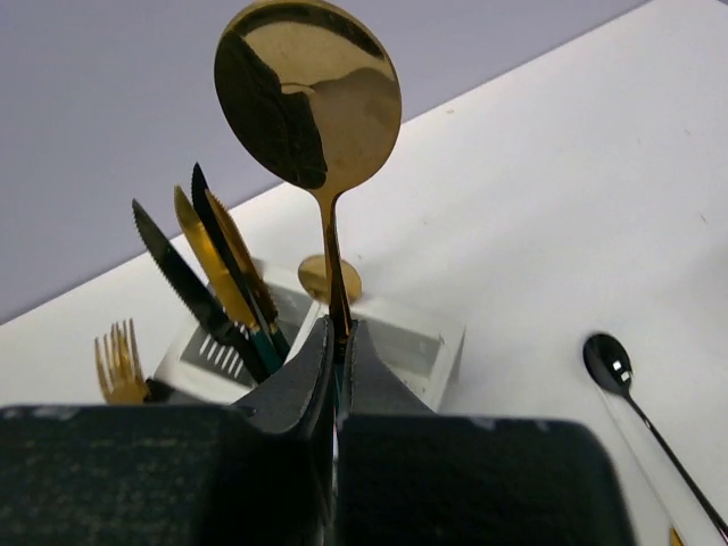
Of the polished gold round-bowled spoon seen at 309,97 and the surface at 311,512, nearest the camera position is the surface at 311,512.
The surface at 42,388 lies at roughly 0.455 m from the camera.
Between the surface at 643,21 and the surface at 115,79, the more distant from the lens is the surface at 643,21.
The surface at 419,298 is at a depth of 0.446 m.
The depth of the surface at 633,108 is 0.526 m.
